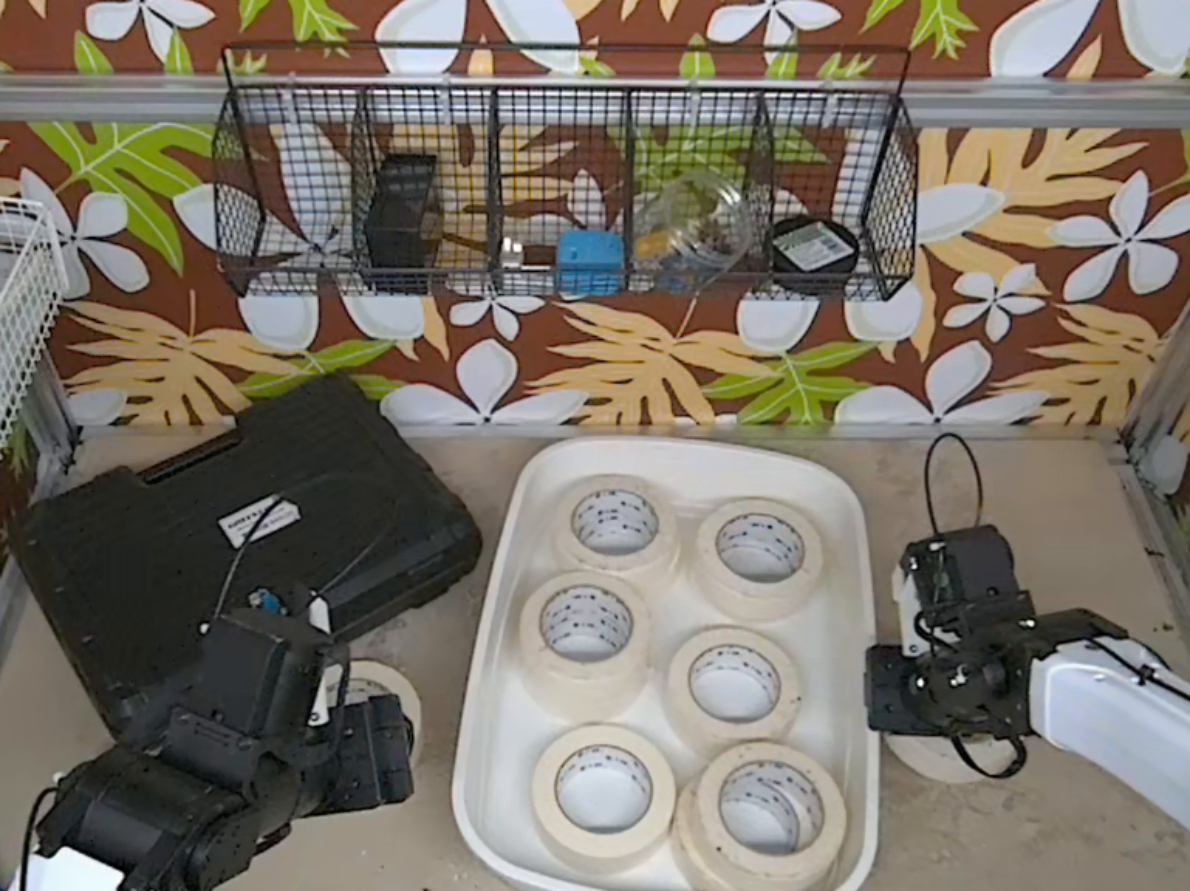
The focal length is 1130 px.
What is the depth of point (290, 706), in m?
0.599
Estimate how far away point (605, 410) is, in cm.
126.4
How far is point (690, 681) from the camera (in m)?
1.000
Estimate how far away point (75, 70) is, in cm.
96.5
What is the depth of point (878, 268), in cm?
99.0
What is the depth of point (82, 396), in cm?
124.3
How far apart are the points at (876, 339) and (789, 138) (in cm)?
28.6
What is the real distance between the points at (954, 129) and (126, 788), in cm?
87.7
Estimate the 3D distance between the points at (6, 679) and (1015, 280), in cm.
104.0
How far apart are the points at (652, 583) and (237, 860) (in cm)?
55.9
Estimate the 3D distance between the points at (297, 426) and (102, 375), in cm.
24.1
